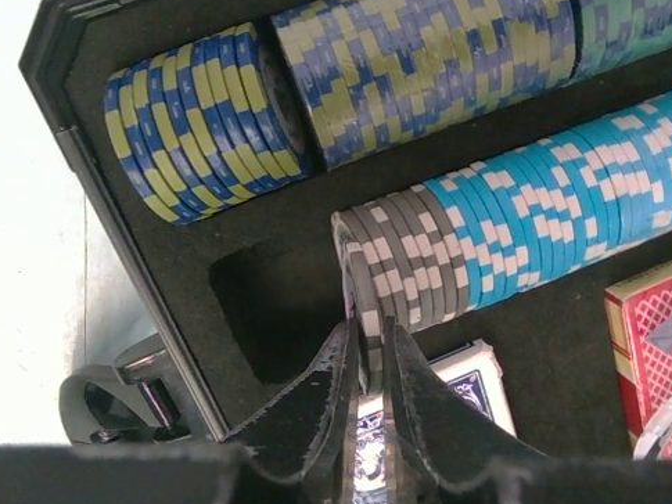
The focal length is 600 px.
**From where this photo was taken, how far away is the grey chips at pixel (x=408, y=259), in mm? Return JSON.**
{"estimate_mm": 151}

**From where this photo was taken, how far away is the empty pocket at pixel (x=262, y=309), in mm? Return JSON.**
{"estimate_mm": 174}

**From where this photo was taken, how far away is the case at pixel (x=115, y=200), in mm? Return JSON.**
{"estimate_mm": 151}

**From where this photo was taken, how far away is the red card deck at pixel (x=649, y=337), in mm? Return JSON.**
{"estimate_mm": 177}

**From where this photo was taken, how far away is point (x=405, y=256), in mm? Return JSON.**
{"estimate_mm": 151}

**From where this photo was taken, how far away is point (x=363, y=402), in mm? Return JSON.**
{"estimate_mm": 171}

